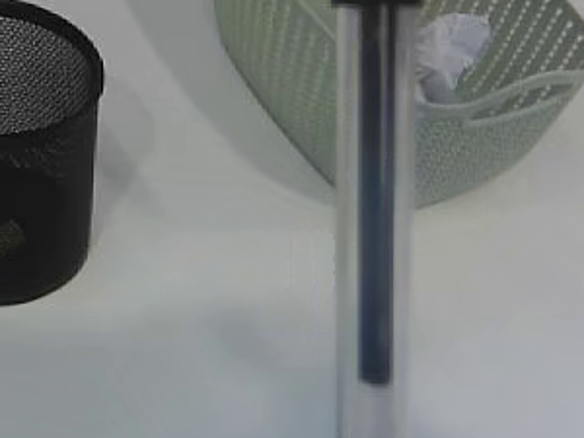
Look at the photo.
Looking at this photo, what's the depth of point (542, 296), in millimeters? 504 mm
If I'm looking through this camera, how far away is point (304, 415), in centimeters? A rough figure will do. 42 cm
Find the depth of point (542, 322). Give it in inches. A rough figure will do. 19 in
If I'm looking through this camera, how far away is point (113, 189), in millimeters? 492 mm
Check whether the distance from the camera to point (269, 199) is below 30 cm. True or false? False
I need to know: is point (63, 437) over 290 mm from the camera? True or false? True
